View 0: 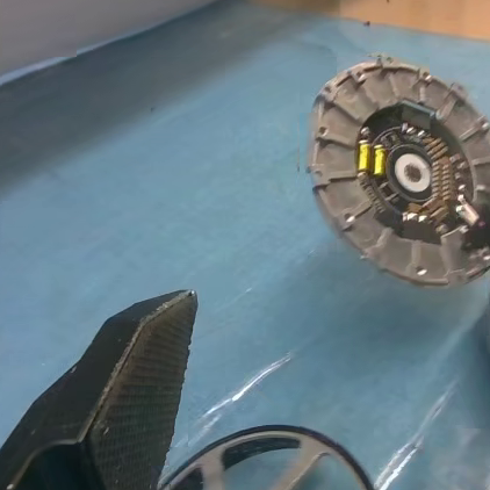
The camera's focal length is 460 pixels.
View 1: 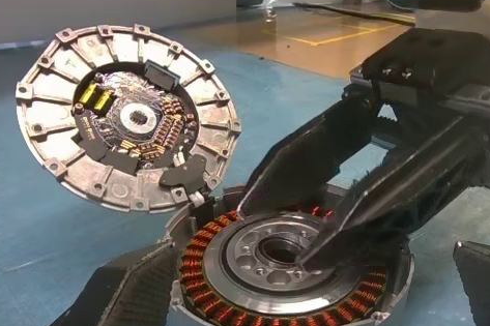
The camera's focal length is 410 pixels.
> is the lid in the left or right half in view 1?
left
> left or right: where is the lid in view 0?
right
